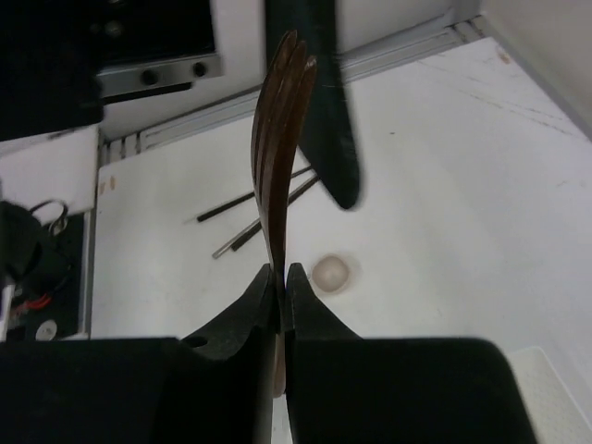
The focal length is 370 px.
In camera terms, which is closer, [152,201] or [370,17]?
[152,201]

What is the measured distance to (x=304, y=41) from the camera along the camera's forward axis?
0.340 ft

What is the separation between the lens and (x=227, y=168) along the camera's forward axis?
56.5cm

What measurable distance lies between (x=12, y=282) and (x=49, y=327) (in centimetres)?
7.9

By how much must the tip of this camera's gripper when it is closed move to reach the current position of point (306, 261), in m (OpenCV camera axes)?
(0.016, 0.027, 0.313)

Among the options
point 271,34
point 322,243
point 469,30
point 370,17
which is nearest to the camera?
point 271,34

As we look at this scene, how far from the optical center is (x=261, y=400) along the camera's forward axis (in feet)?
0.223

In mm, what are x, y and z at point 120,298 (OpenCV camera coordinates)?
(-238, 99, 489)

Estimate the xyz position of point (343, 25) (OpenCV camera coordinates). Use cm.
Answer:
(8.6, -37.4, 68.2)

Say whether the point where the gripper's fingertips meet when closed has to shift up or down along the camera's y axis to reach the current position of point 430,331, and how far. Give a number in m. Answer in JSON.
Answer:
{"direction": "down", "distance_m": 0.096}

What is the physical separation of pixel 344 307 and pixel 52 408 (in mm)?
408

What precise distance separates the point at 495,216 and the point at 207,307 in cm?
37.1

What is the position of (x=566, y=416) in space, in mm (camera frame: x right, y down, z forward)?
(204, 146, 275)

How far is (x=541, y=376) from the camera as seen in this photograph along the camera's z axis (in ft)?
0.951

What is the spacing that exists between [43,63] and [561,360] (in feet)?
1.502

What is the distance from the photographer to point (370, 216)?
47.5 centimetres

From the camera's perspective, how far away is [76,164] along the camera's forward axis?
635 millimetres

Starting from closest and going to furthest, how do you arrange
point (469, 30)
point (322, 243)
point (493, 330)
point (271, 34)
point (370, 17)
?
point (271, 34) < point (493, 330) < point (322, 243) < point (469, 30) < point (370, 17)

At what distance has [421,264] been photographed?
432 millimetres

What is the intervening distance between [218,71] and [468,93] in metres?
0.503

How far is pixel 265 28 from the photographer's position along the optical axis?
0.416 feet

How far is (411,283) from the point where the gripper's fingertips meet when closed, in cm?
31.0

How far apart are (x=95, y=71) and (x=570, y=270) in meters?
0.468

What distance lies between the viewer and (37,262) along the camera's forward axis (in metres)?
0.470

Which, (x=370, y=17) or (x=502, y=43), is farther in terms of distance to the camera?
(x=370, y=17)

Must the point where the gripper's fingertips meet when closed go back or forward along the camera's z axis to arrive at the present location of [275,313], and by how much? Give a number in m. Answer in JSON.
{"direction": "back", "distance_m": 0.049}

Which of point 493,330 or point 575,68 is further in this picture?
point 575,68
